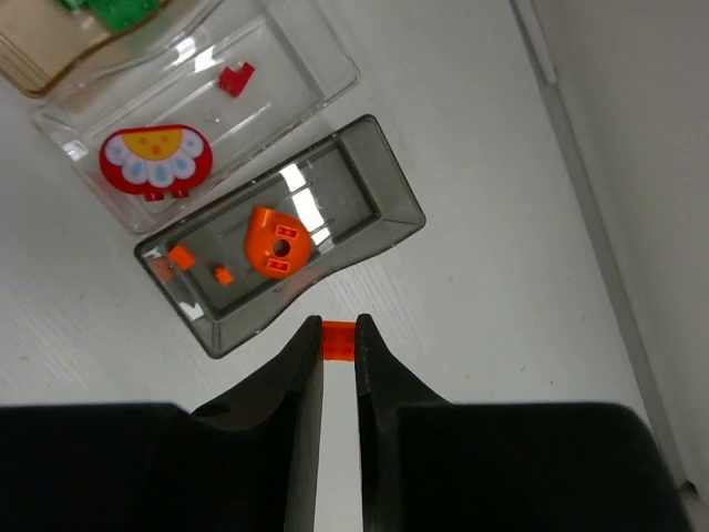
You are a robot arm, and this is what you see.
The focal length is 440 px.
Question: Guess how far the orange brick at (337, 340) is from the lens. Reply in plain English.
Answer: The distance from the camera to the orange brick at (337, 340) is 146 millimeters.

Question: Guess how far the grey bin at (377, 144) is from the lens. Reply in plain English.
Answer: The distance from the camera to the grey bin at (377, 144) is 276 millimeters.

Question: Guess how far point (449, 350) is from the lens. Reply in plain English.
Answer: The distance from the camera to point (449, 350) is 383 millimeters.

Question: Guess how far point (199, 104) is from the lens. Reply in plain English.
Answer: The distance from the camera to point (199, 104) is 293 millimeters.

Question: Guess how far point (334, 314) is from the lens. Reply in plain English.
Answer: The distance from the camera to point (334, 314) is 345 millimeters.

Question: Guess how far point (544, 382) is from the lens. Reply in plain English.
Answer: The distance from the camera to point (544, 382) is 423 millimeters.

